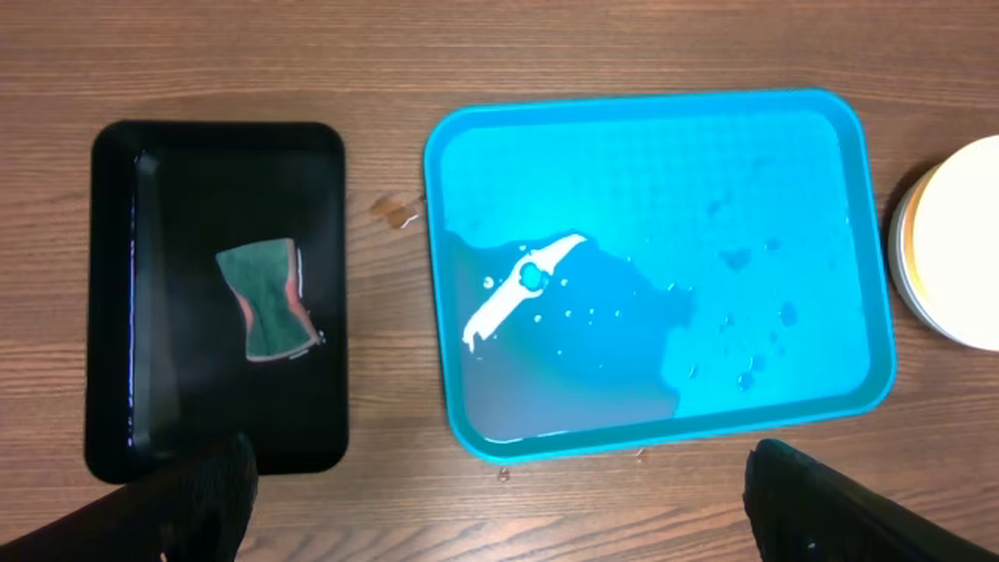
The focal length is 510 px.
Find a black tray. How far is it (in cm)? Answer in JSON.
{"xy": [206, 188], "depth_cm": 41.9}
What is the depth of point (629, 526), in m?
0.44
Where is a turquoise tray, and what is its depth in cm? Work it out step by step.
Location: (661, 291)
Edge pixels: (435, 292), (878, 236)
Size in the image = sqrt((878 - 435)^2 + (292 - 236)^2) = 447 px
Real size ≈ 41.5 cm
Distance from the camera = focal length * real size / size in the image = 510 * 41.5 / 447 = 47.3 cm
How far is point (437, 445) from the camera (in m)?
0.43
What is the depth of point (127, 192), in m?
0.41
